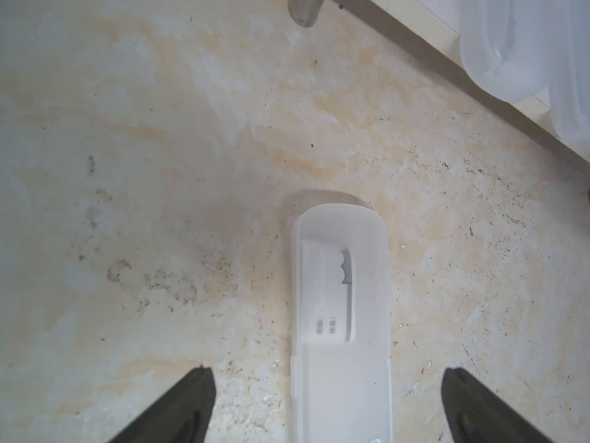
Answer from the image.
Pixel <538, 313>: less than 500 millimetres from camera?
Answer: yes
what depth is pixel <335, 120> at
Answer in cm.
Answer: about 19.7 centimetres
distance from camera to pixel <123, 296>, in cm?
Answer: about 14.5 centimetres
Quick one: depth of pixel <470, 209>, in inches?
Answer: about 9.2 inches
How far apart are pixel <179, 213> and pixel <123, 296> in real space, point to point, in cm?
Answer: about 5.1 centimetres
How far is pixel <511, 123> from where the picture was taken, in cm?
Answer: about 26.9 centimetres
